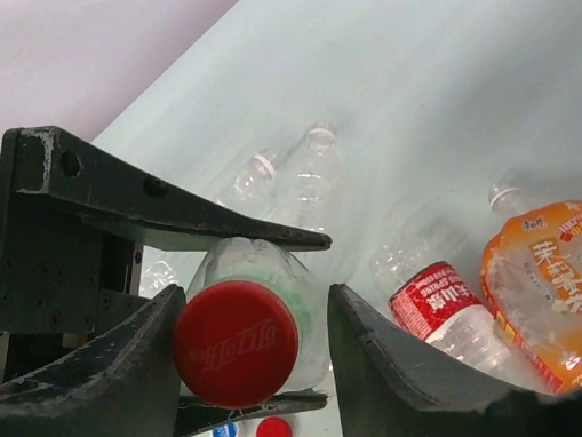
please estimate depth for the spot at pixel (165, 61)
(a) 54.8 centimetres (b) 117.3 centimetres (c) 37.5 centimetres (d) 80.2 centimetres
-> (d)
need distance the spot at pixel (457, 48) to the spot at pixel (100, 182)
(a) 55.9 centimetres (b) 371.6 centimetres (c) 197.7 centimetres (d) 105.1 centimetres
-> (a)
Checking: how far is the spot at pixel (365, 29) from my camera right now?
(a) 67.4 centimetres (b) 36.2 centimetres
-> (a)
Measured from the camera, is the spot at pixel (45, 414) farther than the spot at pixel (100, 182)?
(a) No (b) Yes
-> (a)
How far does the camera sit from the spot at pixel (395, 112)?
(a) 107.8 centimetres (b) 58.9 centimetres
-> (b)
Tell me the distance from the viewpoint to the spot at pixel (457, 48).
(a) 30.5 centimetres (b) 61.1 centimetres (c) 122.3 centimetres (d) 244.9 centimetres
-> (b)
What distance is the spot at pixel (307, 108) from the camera at?
(a) 21.2 centimetres (b) 36.6 centimetres (c) 12.2 centimetres (d) 63.3 centimetres
-> (d)
